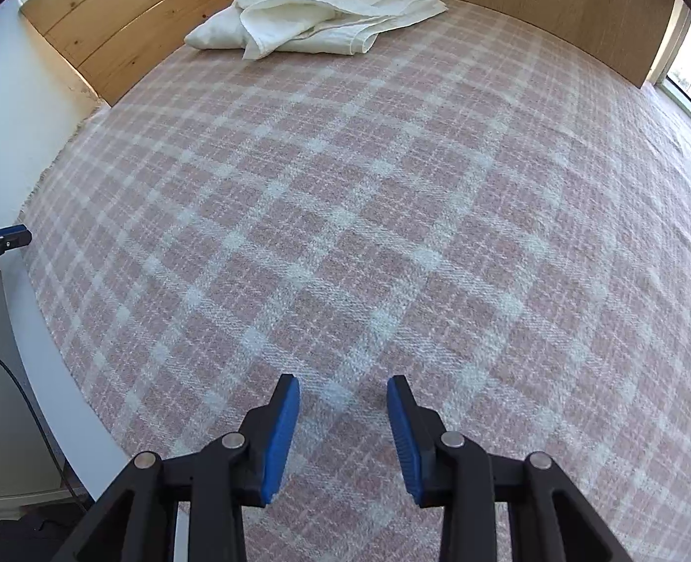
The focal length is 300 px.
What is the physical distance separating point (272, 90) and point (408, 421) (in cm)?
26.2

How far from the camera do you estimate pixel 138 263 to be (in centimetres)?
17.9

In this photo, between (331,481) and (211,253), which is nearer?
(331,481)

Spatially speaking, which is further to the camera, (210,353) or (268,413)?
(210,353)

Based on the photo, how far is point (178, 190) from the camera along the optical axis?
7.70 inches

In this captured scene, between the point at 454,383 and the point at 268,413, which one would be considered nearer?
the point at 268,413

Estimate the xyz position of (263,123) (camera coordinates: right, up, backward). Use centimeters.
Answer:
(-6.2, 12.1, -20.5)

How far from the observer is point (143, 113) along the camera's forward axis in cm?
25.3

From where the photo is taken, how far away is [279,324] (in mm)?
150

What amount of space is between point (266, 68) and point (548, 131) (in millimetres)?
253

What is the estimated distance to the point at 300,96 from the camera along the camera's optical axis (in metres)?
0.212

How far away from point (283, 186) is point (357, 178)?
1.80 inches

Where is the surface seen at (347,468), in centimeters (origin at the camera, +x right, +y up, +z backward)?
(0.1, -8.7, -12.2)

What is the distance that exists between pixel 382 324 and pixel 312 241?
2.30 inches

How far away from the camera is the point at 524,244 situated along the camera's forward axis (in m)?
0.147

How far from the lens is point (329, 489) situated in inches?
4.70

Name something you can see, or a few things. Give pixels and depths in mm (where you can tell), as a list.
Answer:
- pink checked blanket [365, 232]: 162 mm
- black cable [8, 370]
- folded white garment [320, 13]

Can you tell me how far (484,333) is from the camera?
13.5 centimetres
